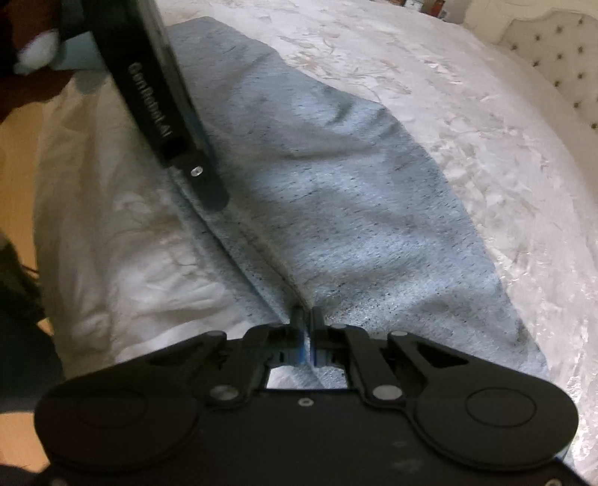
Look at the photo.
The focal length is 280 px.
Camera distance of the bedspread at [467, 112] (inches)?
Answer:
roughly 14.0 inches
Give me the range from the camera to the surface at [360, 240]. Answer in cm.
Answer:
roughly 17.8 centimetres
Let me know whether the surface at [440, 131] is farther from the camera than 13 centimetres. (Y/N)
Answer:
Y
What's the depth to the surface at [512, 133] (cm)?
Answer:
roughly 38.0 centimetres
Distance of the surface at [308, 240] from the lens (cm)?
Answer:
roughly 17.1 centimetres
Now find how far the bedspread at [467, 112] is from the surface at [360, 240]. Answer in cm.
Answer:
roughly 36.4 centimetres
